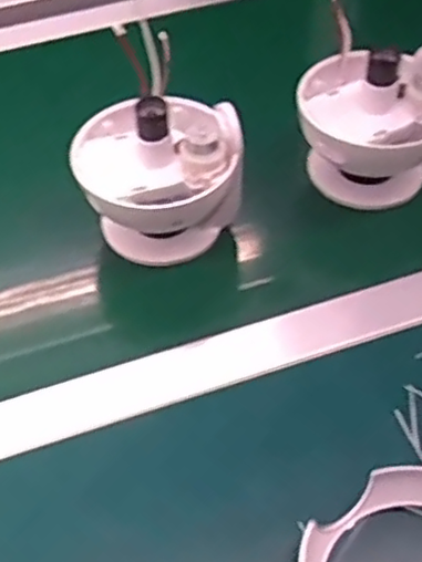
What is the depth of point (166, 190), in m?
0.509
